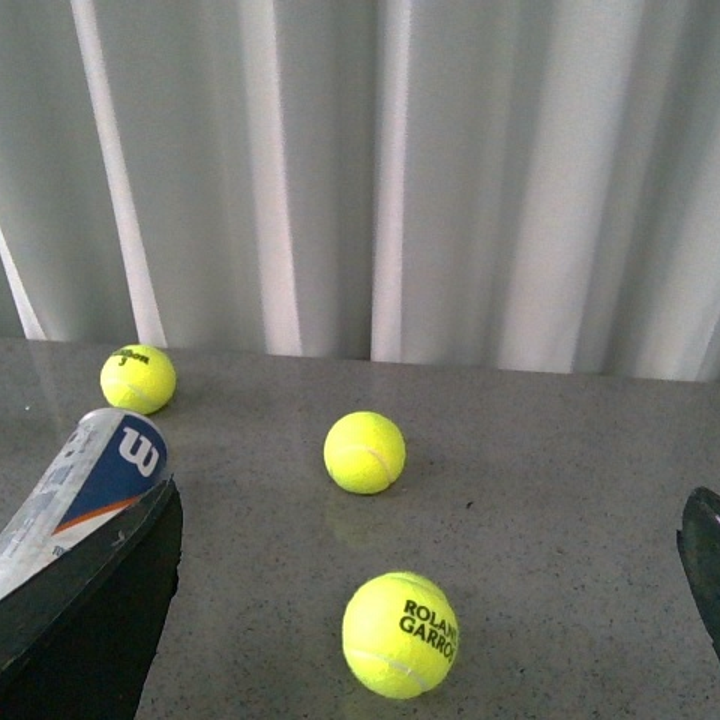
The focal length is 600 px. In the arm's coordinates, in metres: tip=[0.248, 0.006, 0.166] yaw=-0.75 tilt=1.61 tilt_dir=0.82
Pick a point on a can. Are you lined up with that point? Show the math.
Can: at (110, 461)
Going straight down, the gripper lands: below the picture
Error right in the picture ≈ -0.198 m
Error up in the picture ≈ 0.267 m
Picture right, in the arm's axes = (cos(yaw), sin(yaw)) = (cos(-0.75), sin(-0.75)) = (0.732, -0.682)
Picture up, in the arm's axes = (-sin(yaw), cos(yaw)) = (0.682, 0.732)
Move = error right × picture right + error up × picture up = -0.198 × (0.732, -0.682) + 0.267 × (0.682, 0.732) = (0.037, 0.330) m
New position = tip + move = (0.248, 0.006) + (0.037, 0.330) = (0.285, 0.336) m
Length of the move = √(0.037² + 0.330²) = 0.332 m
Lined up (within 0.02 m)? 0.332 ≥ 0.02, so no
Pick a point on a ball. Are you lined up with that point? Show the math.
Ball: at (399, 626)
Going straight down, the gripper lands: below the picture
Error right in the picture ≈ 0.003 m
Error up in the picture ≈ 0.142 m
Picture right, in the arm's axes = (cos(yaw), sin(yaw)) = (cos(-0.75), sin(-0.75)) = (0.732, -0.682)
Picture up, in the arm's axes = (-sin(yaw), cos(yaw)) = (0.682, 0.732)
Move = error right × picture right + error up × picture up = 0.003 × (0.732, -0.682) + 0.142 × (0.682, 0.732) = (0.099, 0.102) m
New position = tip + move = (0.248, 0.006) + (0.099, 0.102) = (0.347, 0.108) m
Length of the move = √(0.099² + 0.102²) = 0.142 m
Lined up (within 0.02 m)? 0.142 ≥ 0.02, so no
